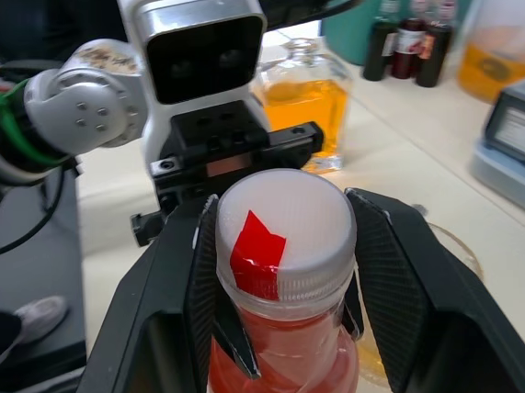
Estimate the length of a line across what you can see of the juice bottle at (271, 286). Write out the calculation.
Actual size ≈ 3.0 cm
Opposite edges: (223, 286), (347, 286)
Size in the image = 347 − 223 = 124 px
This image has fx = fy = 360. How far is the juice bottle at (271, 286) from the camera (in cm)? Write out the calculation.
Distance = focal length × actual size ÷ size in the image = 360 × 3.0 ÷ 124 = 8.7 cm
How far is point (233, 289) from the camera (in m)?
0.086
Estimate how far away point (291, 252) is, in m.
0.082
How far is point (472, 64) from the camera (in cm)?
50.3
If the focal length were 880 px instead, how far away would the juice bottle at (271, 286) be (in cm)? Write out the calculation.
Distance = focal length × actual size ÷ size in the image = 880 × 3.0 ÷ 124 = 21.3 cm
